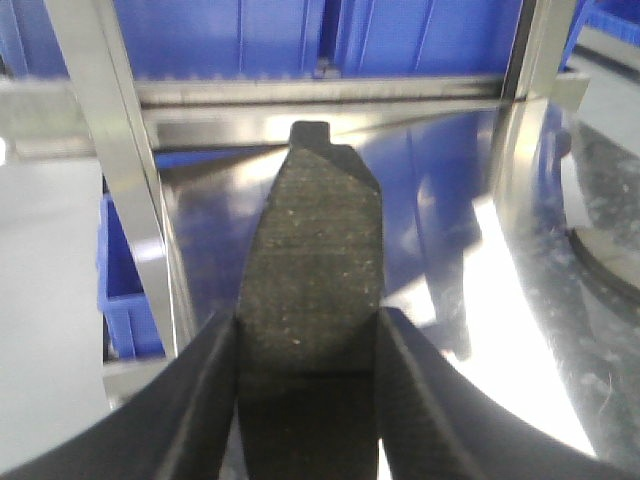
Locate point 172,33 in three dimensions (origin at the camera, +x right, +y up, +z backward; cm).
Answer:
(-19.1, 26.1, -70.2)

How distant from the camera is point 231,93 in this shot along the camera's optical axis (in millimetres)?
691

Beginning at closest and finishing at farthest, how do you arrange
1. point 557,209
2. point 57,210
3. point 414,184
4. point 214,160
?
point 557,209 → point 414,184 → point 214,160 → point 57,210

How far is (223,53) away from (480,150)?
0.398m

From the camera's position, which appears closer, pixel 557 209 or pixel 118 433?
pixel 118 433

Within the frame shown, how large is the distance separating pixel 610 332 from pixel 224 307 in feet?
1.111

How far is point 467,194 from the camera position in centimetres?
59.2

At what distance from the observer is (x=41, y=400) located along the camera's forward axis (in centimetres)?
120.5

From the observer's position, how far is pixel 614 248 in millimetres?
491

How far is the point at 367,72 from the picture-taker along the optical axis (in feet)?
2.589

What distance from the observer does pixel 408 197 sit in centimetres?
59.2

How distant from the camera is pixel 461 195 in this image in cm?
59.1

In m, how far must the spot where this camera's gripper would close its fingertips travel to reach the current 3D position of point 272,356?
0.011

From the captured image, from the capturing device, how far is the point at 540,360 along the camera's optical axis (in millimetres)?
405

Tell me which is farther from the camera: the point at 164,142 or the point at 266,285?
the point at 164,142

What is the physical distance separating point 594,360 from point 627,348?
3.5cm

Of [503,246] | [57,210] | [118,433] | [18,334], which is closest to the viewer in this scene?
[118,433]

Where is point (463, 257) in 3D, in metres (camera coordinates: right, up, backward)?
(0.158, -0.041, -0.504)

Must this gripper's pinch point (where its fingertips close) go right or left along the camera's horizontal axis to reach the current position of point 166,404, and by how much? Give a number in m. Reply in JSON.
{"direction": "left", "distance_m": 0.022}

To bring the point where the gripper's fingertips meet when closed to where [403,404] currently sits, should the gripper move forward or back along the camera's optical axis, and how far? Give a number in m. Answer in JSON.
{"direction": "back", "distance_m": 0.027}

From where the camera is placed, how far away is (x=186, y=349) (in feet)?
0.312

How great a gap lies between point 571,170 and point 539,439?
0.639 m

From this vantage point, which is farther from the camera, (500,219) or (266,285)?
(500,219)

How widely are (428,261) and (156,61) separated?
48.9 centimetres

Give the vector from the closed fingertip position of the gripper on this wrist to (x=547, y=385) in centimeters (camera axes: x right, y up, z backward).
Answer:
(18.6, -10.1, -26.6)

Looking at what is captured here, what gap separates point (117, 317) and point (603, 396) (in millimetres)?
765

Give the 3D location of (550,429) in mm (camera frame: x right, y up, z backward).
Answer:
(176, -153, -360)
